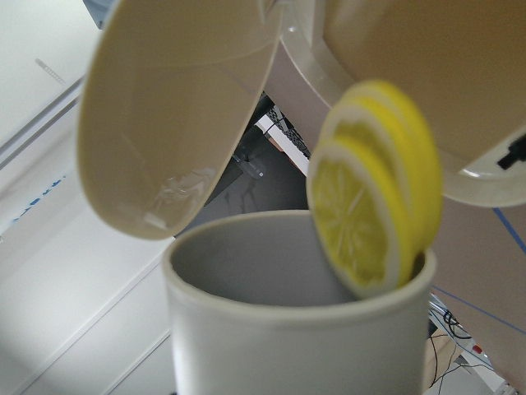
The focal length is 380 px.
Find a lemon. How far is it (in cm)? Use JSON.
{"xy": [357, 205], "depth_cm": 12.4}
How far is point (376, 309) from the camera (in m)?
0.09
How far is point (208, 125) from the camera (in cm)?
14.6
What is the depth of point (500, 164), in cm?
13.6
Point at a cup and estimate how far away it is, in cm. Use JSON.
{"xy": [265, 320], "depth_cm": 8.2}
